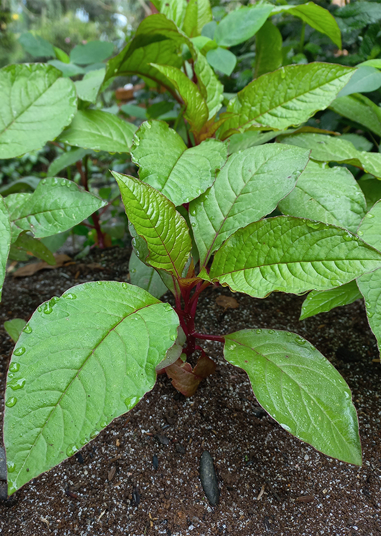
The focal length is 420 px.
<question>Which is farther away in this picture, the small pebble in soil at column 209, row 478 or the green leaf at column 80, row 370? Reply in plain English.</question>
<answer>Between the small pebble in soil at column 209, row 478 and the green leaf at column 80, row 370, the greater distance from the camera belongs to the small pebble in soil.</answer>
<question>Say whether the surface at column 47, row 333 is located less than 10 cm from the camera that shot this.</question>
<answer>no</answer>
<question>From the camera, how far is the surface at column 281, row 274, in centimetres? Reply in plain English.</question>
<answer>Measured from the camera, the surface at column 281, row 274 is 21.2 cm away.</answer>
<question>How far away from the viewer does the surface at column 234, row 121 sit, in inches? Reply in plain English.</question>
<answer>The z-distance from the camera to the surface at column 234, row 121 is 12.4 in.</answer>
